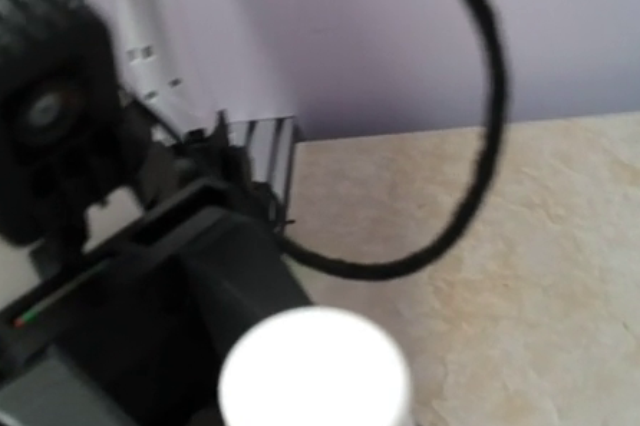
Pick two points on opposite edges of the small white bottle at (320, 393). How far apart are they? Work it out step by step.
True size ≈ 2.9 cm
Edge pixels: (220, 393), (411, 393)
Size in the image = 411 − 220 = 191 px
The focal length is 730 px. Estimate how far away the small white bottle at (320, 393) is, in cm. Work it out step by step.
Distance = focal length × true size ÷ size in the image = 730 × 2.9 ÷ 191 = 11.1 cm
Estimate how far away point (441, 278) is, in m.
0.543
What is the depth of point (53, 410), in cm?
14.4
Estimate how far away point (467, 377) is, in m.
0.465
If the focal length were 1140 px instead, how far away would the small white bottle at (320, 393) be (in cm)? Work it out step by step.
Distance = focal length × true size ÷ size in the image = 1140 × 2.9 ÷ 191 = 17.3 cm
